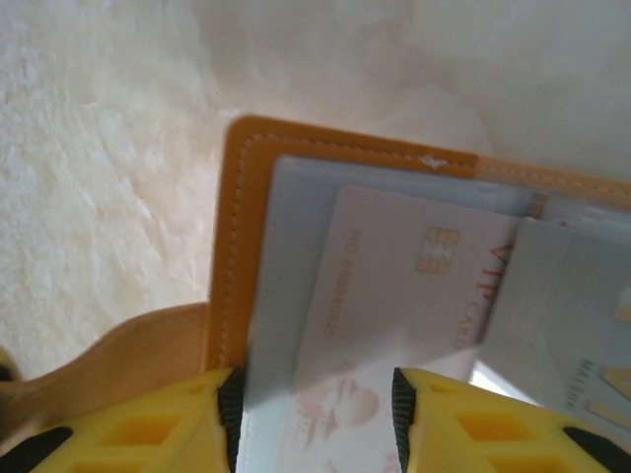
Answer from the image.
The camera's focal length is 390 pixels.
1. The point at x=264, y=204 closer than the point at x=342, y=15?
Yes
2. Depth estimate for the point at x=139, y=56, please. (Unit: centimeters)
20
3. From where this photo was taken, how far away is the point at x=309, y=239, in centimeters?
8
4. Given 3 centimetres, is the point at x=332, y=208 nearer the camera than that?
No
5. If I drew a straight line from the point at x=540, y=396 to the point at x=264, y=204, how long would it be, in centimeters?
7
